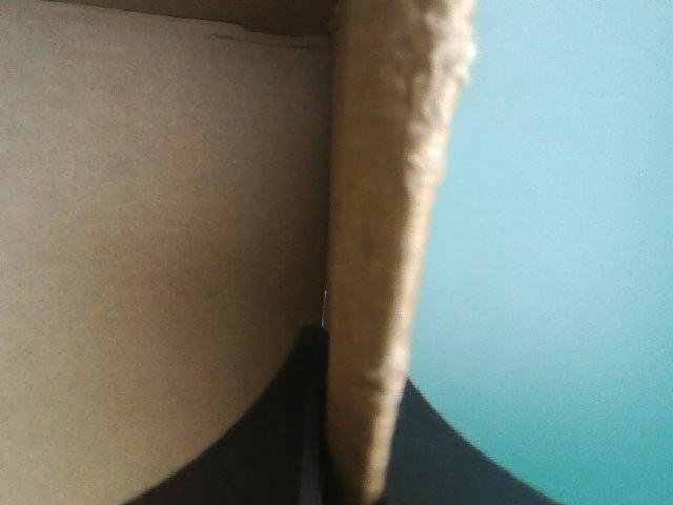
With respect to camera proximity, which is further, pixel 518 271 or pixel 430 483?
pixel 518 271

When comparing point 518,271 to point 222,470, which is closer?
point 222,470

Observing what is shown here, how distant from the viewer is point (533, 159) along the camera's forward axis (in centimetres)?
18.8

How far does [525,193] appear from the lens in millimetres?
189

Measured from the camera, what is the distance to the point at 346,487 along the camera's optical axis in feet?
0.274

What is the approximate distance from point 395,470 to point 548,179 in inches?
5.92

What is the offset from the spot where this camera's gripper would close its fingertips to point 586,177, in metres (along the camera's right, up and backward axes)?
(0.091, 0.051, -0.071)

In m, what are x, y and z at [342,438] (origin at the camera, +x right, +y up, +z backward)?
(0.001, -0.034, -0.085)

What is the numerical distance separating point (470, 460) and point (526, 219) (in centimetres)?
13.6

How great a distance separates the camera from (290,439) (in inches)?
2.93

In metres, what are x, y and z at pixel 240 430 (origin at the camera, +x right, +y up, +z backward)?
(-0.014, -0.030, -0.077)

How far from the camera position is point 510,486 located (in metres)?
0.064

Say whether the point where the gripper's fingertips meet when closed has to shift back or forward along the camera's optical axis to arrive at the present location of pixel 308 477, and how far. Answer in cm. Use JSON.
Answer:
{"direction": "back", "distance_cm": 5.5}

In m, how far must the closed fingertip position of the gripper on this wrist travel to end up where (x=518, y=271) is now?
0.100

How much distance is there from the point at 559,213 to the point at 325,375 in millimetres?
134

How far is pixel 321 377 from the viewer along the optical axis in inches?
3.76

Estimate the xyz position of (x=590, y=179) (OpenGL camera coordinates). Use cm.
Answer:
(9.5, 1.8, -19.4)

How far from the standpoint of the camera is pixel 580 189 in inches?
7.65

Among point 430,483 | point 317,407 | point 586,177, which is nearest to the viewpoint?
point 430,483

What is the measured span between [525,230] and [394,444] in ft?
0.446

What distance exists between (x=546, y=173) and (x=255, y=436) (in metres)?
0.153

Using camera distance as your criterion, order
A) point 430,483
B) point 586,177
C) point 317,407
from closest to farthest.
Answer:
point 430,483
point 317,407
point 586,177

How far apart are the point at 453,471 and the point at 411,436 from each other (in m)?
0.010

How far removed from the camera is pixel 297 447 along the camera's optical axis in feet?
0.238

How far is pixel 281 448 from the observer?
0.236ft

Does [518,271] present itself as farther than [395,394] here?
Yes
